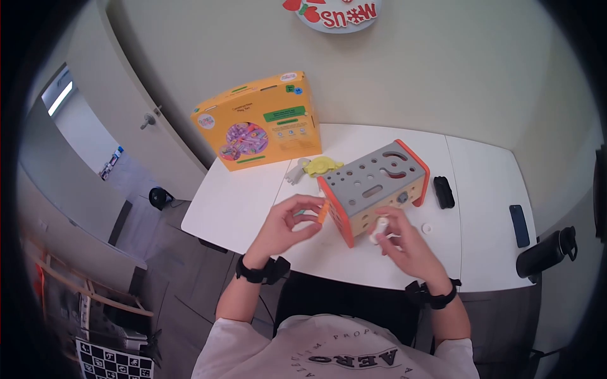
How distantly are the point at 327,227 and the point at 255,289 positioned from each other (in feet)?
0.836

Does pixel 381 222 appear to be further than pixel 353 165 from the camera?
No

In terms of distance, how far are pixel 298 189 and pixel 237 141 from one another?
0.917 feet

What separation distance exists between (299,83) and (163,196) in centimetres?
209.9

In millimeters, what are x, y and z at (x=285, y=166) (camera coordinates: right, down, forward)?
(-104, -101, 726)

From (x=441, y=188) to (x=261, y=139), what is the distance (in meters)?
0.623

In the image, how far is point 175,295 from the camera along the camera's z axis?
116.8cm

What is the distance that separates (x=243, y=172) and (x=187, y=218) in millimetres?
312

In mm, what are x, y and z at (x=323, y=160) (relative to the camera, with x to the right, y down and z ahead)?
(36, -108, 640)

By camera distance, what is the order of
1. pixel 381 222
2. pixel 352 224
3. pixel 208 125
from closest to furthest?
pixel 381 222 → pixel 352 224 → pixel 208 125

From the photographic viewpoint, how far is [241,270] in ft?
1.093

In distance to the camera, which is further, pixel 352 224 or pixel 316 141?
pixel 316 141

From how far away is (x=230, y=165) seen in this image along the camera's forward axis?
0.735m

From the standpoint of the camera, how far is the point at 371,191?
0.406 meters

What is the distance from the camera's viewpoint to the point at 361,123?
0.731 metres

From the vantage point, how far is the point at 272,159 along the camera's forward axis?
73.1 centimetres

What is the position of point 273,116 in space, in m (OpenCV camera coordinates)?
(-0.122, -0.238, 0.562)

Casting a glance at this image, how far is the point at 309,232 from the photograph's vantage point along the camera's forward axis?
324mm

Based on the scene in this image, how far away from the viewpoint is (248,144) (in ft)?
2.157

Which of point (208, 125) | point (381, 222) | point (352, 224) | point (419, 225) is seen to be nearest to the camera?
point (381, 222)

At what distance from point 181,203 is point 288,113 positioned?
191.5cm

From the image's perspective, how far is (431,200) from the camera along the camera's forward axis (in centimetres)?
51.8
